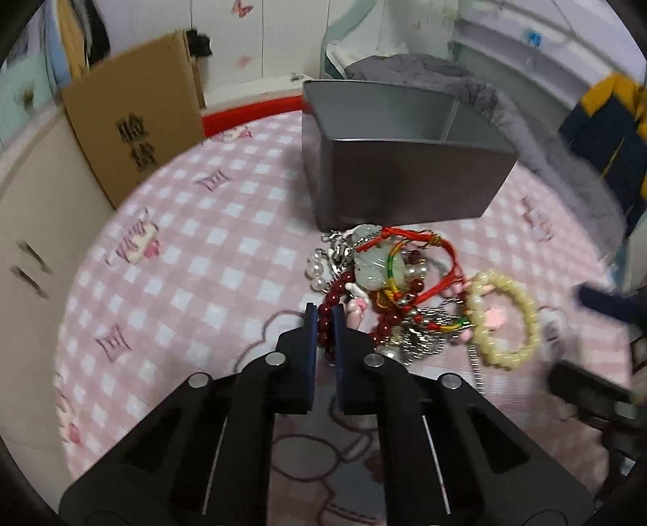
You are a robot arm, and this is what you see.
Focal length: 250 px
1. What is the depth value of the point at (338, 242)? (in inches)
about 5.9 inches
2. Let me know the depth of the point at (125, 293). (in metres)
about 0.121 metres
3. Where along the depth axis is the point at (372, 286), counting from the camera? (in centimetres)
about 12.9 centimetres
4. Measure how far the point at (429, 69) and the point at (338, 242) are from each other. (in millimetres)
about 1499 millimetres
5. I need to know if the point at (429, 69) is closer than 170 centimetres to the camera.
yes
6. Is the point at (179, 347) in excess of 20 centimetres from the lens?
no
